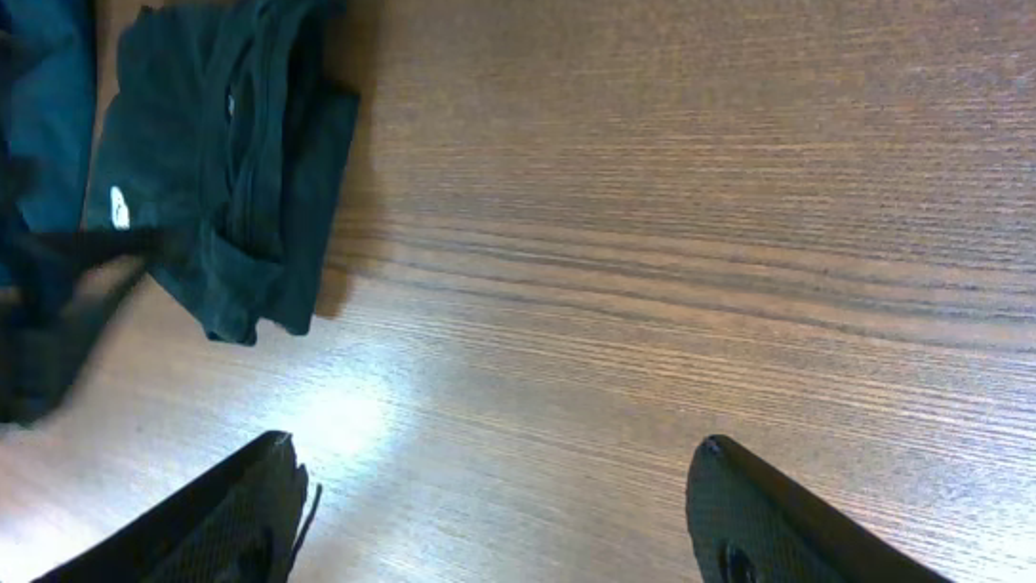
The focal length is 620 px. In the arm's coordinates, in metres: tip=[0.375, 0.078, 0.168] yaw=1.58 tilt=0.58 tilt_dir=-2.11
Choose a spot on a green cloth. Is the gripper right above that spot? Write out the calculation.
Green cloth: at (229, 119)
Going straight down, the gripper lands at: (711, 274)
Gap right in the image ≈ -0.241 m
Gap up in the image ≈ 0.065 m
Image right, in the arm's axes = (cos(yaw), sin(yaw)) = (cos(1.58), sin(1.58)) = (-0.009, 1.000)
Image up, in the arm's axes = (-sin(yaw), cos(yaw)) = (-1.000, -0.009)
Move = gap right × image right + gap up × image up = -0.241 × (-0.009, 1.000) + 0.065 × (-1.000, -0.009) = (-0.063, -0.242) m
Target = tip + move = (0.375, 0.078) + (-0.063, -0.242) = (0.312, -0.164) m
Length of the move = √((-0.063)² + (-0.242)²) = 0.250 m
Lined up (within 0.02 m)? 0.250 ≥ 0.02, so no
